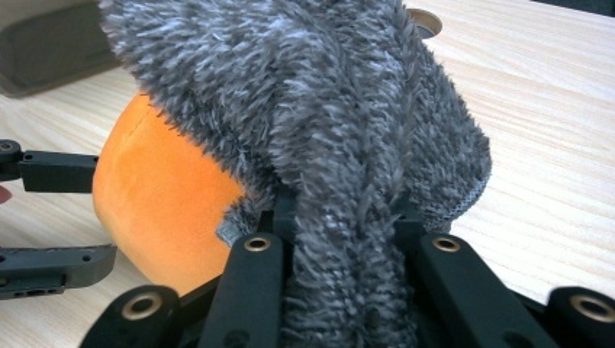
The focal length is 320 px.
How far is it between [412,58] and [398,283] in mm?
56

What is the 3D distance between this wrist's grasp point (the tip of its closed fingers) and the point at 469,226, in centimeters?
12.8

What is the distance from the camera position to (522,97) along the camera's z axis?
0.251 meters

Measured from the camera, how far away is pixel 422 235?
0.076 meters

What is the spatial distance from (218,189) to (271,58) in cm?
5.1

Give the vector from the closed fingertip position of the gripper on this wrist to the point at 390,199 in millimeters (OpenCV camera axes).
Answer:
(12, 0, -33)

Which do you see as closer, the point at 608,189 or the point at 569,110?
the point at 608,189

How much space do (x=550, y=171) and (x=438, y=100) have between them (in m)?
0.181

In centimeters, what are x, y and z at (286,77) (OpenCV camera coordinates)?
(-0.5, -2.4, 7.7)

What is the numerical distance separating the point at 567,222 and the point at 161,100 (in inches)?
9.36

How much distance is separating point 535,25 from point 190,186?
353 mm

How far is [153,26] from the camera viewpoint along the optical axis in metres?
0.075

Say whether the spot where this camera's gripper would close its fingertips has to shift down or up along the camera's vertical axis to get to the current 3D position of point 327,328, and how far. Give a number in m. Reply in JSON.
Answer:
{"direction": "down", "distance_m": 0.026}

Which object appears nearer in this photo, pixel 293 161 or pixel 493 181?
pixel 293 161

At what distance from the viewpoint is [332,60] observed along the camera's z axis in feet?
0.250

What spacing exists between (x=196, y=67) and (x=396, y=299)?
7.2 cm

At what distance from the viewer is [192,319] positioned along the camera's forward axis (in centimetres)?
6.4

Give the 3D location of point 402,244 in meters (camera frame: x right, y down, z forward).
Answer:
(0.023, 0.017, 0.077)

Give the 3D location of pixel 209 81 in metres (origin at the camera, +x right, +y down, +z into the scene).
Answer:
(-0.024, -0.023, 0.077)

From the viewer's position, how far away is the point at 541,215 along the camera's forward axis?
19.9 cm

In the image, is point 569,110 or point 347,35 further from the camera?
point 569,110

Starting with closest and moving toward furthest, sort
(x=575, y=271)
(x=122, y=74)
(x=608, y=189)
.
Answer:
(x=575, y=271) → (x=608, y=189) → (x=122, y=74)

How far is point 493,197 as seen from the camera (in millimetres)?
206

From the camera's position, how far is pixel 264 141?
0.084 meters

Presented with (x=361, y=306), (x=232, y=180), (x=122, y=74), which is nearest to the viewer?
(x=361, y=306)

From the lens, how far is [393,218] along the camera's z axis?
78mm

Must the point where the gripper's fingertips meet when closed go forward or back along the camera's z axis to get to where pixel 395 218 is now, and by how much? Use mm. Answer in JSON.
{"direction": "back", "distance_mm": 35}
